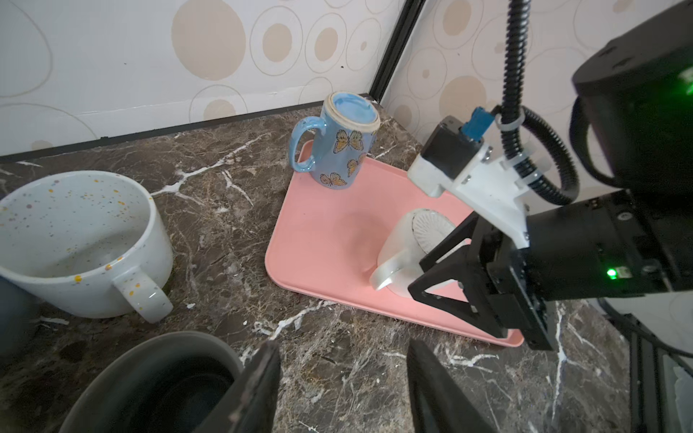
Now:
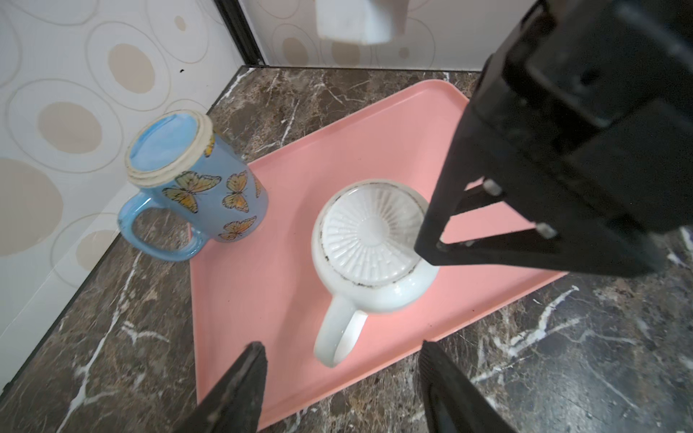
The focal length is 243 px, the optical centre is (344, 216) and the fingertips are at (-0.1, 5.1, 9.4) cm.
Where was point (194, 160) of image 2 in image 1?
[366, 131]
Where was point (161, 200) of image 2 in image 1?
[328, 131]
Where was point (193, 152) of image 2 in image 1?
[368, 127]
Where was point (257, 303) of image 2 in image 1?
[322, 229]
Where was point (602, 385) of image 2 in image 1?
[488, 408]
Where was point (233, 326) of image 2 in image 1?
[302, 230]
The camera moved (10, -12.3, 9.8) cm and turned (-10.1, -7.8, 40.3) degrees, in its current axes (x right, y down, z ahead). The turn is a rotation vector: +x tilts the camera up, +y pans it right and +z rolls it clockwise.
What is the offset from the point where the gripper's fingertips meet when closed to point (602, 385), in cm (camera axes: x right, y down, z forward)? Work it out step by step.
Same point in image 1: (488, 408)
Lens distortion: small
Without the rotation = (488, 408) rotated by (10.1, 7.8, -40.3) degrees = (605, 219)
Shift in y = 219 − 385 = -166 px
Pixels from centre = 219 − 216 = 3 px
Depth = (focal length × move down − pixels from centre × move ahead) ÷ shift = (243 × (-12.3) − 3 × 9.8) ÷ (-166) = (-2988.9 − 29.4) ÷ (-166) = -3018.3 ÷ (-166) = 18.2 cm
Right of the camera ≈ 19.5 cm
Down from the camera ≈ 11.9 cm
Offset = (right, down, depth) − fingertips = (19.5, 11.9, 18.2) − (-0.1, 5.1, 9.4) = (19.6, 6.8, 8.8) cm
Between the fingers? no
